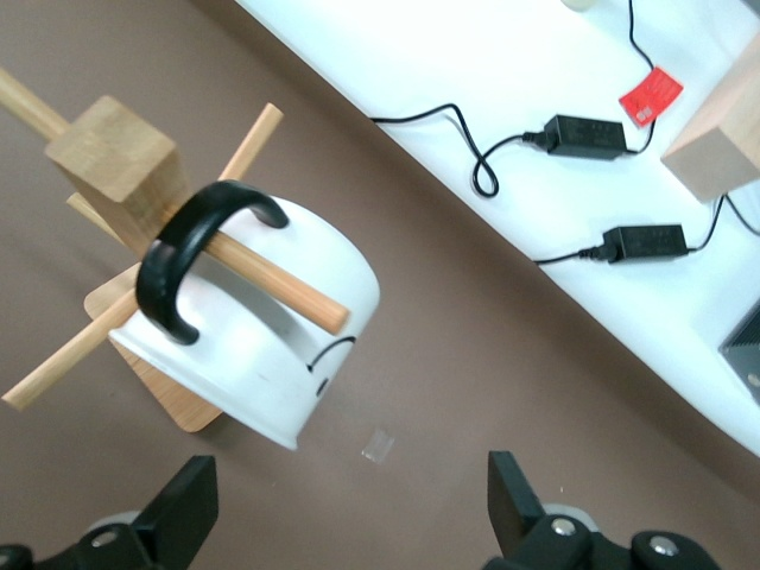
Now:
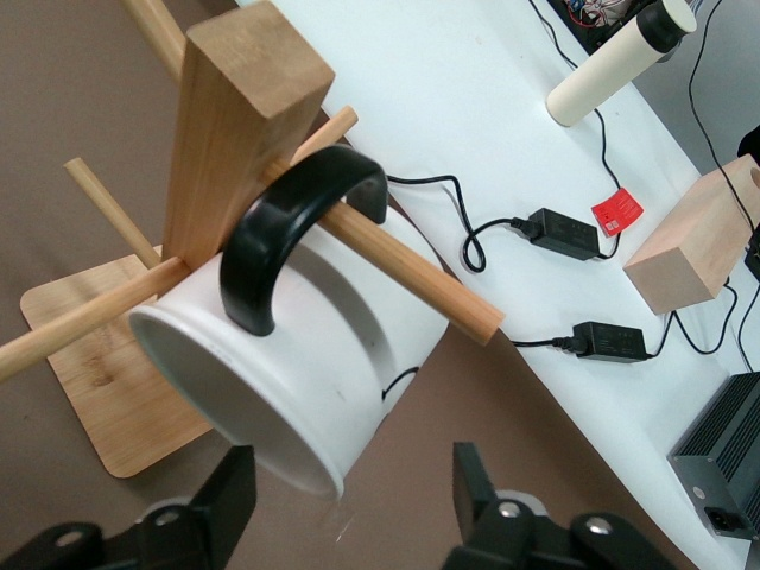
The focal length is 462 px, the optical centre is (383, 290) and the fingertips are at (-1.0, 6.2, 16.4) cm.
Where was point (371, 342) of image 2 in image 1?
[285, 331]
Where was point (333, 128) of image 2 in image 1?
[256, 135]
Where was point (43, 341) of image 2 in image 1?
[61, 361]
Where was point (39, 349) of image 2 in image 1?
[60, 366]
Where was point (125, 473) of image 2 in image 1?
[194, 428]
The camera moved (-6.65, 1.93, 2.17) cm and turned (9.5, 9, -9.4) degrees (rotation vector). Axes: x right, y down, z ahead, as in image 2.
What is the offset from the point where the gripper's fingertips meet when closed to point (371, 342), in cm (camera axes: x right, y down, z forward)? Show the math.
Match in image 1: (285, 331)
Lens distortion: small
With the camera's turn undone = (285, 331) rotated by (-9.5, -9, 9.4) degrees = (190, 390)
Disparity in x = 190 - 371 = -181 px
Pixels from centre = 190 - 383 = -193 px
Depth = (focal length * move right - pixels from centre * move ahead) / disparity = (462 * (-6.65) - (-193) * 2.17) / (-181) = (-3072.3 - (-418.81)) / (-181) = -2653.49 / (-181) = 14.7 cm
Right of the camera = (x - centre x) * depth / focal length = (371 - 383) * 14.7 / 462 = -0.4 cm
Down from the camera = (y - centre y) * depth / focal length = (342 - 290) * 14.7 / 462 = 1.7 cm
Offset = (right, down, depth) - fingertips = (-0.4, 1.7, 14.7) - (-1.0, 6.2, 16.4) = (0.6, -4.5, -1.7) cm
Is that point where the fingertips would close? no
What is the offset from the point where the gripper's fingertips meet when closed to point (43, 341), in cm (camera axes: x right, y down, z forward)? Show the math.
Match in image 1: (61, 361)
Lens distortion: small
With the camera's turn undone = (61, 361) rotated by (-9.5, -9, 9.4) degrees = (-91, 387)
Disparity in x = -91 - 43 = -134 px
Pixels from centre = -91 - 383 = -474 px
Depth = (focal length * move right - pixels from centre * move ahead) / disparity = (462 * (-6.65) - (-474) * 2.17) / (-134) = (-3072.3 - (-1028.58)) / (-134) = -2043.72 / (-134) = 15.3 cm
Right of the camera ≈ -11.5 cm
Down from the camera ≈ 1.7 cm
Offset = (right, down, depth) - fingertips = (-11.5, 1.7, 15.3) - (-1.0, 6.2, 16.4) = (-10.5, -4.5, -1.1) cm
Is that point where the fingertips would close? no
